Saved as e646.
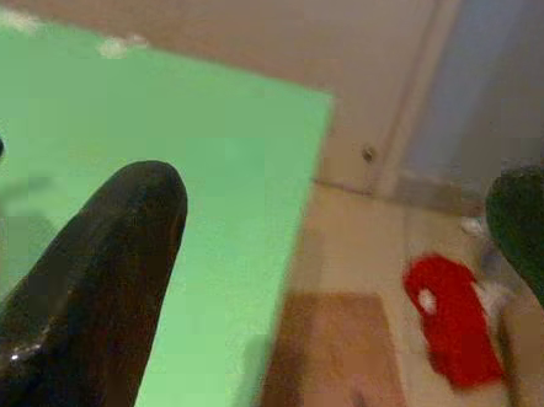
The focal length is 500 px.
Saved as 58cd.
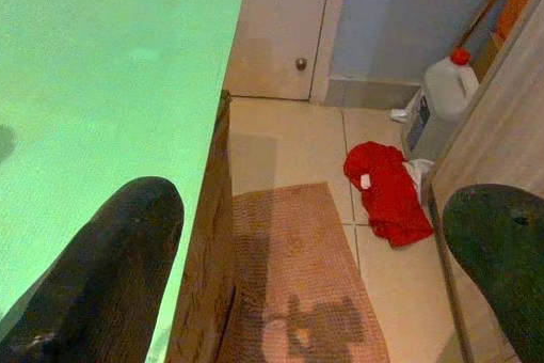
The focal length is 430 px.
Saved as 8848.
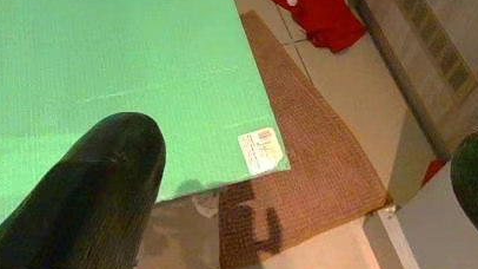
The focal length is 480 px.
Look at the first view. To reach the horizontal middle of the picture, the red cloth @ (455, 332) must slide left.
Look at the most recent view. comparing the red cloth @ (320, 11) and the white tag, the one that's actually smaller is the white tag.
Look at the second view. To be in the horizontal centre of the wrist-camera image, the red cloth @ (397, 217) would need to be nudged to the left.
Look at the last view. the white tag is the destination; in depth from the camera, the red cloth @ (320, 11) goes closer
